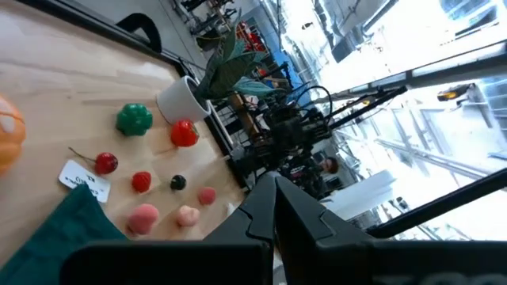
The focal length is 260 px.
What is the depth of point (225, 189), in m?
0.639
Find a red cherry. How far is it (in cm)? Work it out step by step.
Pixel: (106, 161)
Edge pixels: (106, 153), (106, 173)
Size in the image = 173 - 153 = 20 px
True size ≈ 2.3 cm
Depth = focal length × true size / size in the image = 260 × 2.3 / 20 = 29.9 cm
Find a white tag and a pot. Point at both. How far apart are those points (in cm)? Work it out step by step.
White tag: at (74, 175), depth ≈ 25.7 cm
Pot: at (180, 107), depth ≈ 51.6 cm
Difference in the image plane ≈ 11.1 cm
Depth difference = 51.6 - 25.7 = 25.9 cm
Total distance = √(difference in the image plane² + depth difference²) = √(11.1² + 25.9²) = 28.2 cm
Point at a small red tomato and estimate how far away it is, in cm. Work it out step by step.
Pixel: (184, 131)
Edge pixels: (171, 133), (197, 133)
Size in the image = 197 - 171 = 26 px
True size ≈ 5.0 cm
Depth = focal length × true size / size in the image = 260 × 5.0 / 26 = 50.0 cm
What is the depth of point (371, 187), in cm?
407.8
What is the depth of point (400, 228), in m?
0.703
